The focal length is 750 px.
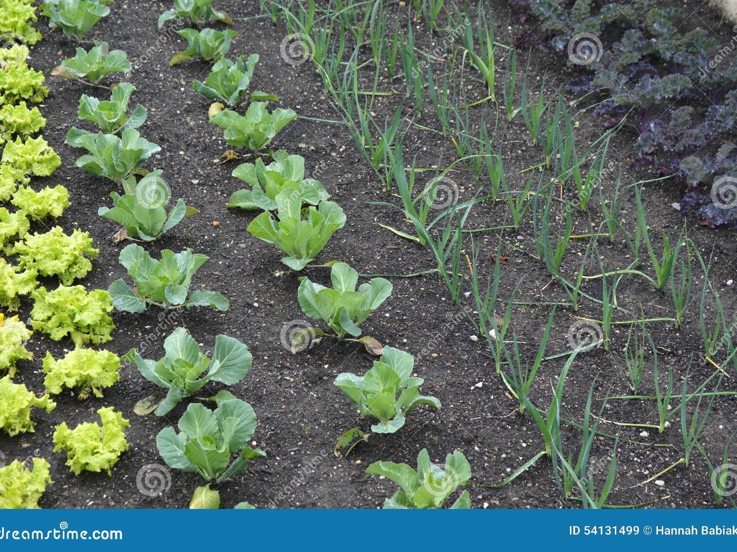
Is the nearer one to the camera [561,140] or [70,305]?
[70,305]

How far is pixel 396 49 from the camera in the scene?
4.21m

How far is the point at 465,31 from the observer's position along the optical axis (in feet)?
13.7

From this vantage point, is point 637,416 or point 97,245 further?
point 97,245

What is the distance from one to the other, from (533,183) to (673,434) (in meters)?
1.48

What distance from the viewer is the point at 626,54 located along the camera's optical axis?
3.98 meters

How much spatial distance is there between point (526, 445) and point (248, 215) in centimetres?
168

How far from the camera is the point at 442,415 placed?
2.59 metres

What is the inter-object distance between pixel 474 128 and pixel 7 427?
8.67ft

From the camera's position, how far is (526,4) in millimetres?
4584

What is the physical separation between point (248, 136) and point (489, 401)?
5.93ft

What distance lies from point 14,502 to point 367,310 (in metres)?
1.29

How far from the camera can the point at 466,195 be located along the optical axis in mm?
3550

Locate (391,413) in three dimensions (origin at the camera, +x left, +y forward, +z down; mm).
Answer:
(-75, 2435, 448)

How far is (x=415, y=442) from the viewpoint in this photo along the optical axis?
250 cm

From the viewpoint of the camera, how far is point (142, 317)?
2.93 metres

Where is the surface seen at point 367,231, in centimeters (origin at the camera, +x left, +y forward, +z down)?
(1, 340, -20)

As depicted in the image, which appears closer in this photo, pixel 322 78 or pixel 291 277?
pixel 291 277

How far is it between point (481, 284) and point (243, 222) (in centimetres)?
112

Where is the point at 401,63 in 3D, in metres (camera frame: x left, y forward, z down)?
(-0.20, 4.53, -1.29)

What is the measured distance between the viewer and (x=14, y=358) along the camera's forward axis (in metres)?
2.63
